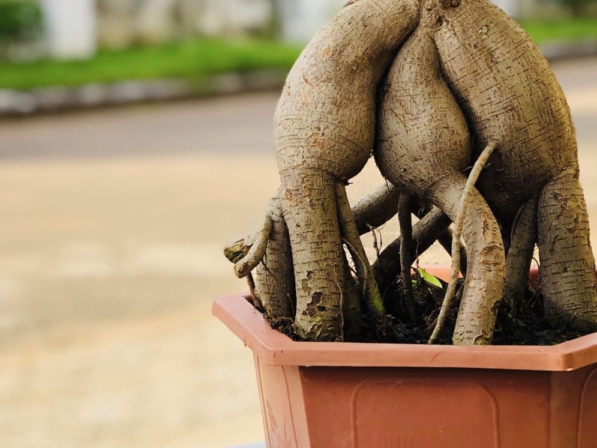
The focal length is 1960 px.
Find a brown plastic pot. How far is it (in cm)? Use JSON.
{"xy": [476, 435], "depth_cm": 85.1}
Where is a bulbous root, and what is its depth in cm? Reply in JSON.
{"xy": [422, 136], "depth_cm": 94.4}
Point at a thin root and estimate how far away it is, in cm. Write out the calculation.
Pixel: (456, 239)
Edges: (432, 343), (489, 141)
Apparent size = sqrt((489 - 432)**2 + (343 - 141)**2) = 210 px
Actual size ~ 9.8 cm
Depth = focal length * actual size / apparent size = 1960 * 9.8 / 210 = 91.5 cm
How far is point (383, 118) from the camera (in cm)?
95.6
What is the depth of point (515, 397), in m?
0.850
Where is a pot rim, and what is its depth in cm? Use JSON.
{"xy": [561, 356], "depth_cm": 83.6}
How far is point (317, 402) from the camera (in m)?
0.865
